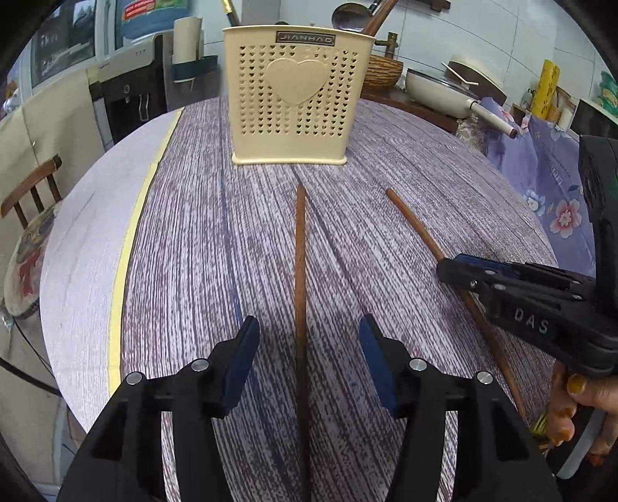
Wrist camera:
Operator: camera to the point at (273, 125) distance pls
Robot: about 8.4 in
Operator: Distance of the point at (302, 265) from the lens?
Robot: about 6.4 in
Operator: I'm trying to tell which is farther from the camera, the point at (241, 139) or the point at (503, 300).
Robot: the point at (241, 139)
